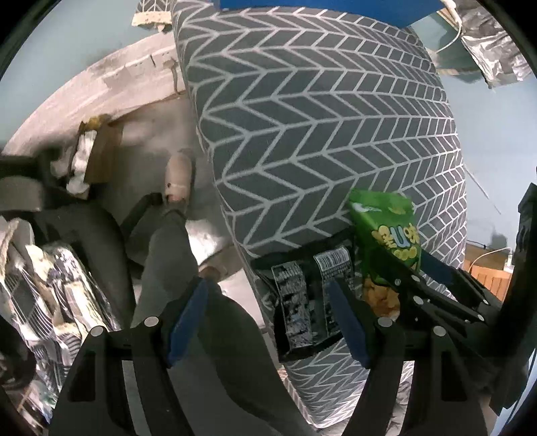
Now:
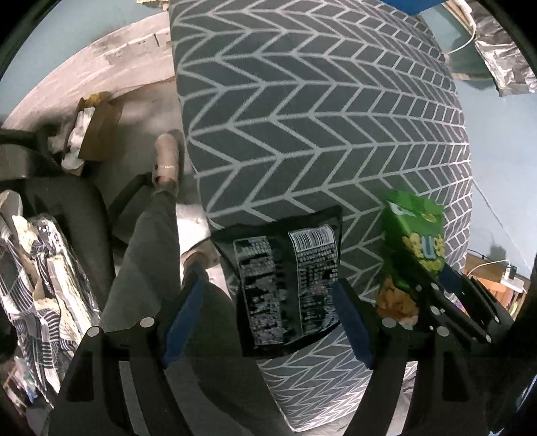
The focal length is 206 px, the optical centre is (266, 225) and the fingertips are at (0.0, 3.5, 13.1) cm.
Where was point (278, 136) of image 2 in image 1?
[299, 175]
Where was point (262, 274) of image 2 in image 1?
[296, 292]
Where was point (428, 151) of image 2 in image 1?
[423, 166]
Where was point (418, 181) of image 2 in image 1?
[416, 195]
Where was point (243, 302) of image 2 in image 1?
[282, 315]
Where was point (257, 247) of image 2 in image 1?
[291, 270]
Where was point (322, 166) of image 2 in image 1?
[335, 196]
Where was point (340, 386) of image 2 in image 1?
[359, 380]
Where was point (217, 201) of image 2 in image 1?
[253, 235]
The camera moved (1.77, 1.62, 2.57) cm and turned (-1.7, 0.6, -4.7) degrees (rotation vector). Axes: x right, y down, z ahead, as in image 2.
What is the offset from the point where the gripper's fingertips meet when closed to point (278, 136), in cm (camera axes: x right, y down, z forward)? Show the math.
Match in image 1: (299, 175)
Lens distortion: too large to triangulate
Depth by eye ≈ 11.9 cm
Right of the camera ≈ 0.7 cm
Down from the camera ≈ -5.5 cm
From the fingertips = (right, down, depth) - fingertips = (0.7, -5.5, 11.9) - (0.0, 3.5, 13.1) = (0.7, -9.0, -1.2) cm
Between the fingers? no
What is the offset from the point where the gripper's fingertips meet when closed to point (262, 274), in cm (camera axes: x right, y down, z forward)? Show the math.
Match in image 1: (296, 292)
Lens distortion: small
With the camera's turn undone = (296, 292) rotated by (1.7, -0.6, 4.7) degrees = (288, 287)
Disparity in x = 288 - 262 = 26 px
Pixels from centre = 288 - 266 = 22 px
Depth = (focal length × move right - pixels from centre × move ahead) / disparity = (206 × 1.77 - 22 × 2.57) / 26 = (364.62 - 56.54) / 26 = 308.08 / 26 = 11.8 cm
Right of the camera = (x - centre x) × depth / focal length = (262 - 266) × 11.8 / 206 = -0.2 cm
Down from the camera = (y - centre y) × depth / focal length = (274 - 225) × 11.8 / 206 = 2.8 cm
From the fingertips = (right, down, depth) - fingertips = (-0.2, 2.8, 11.8) - (0.0, 3.5, 13.1) = (-0.2, -0.7, -1.3) cm
Between the fingers? yes
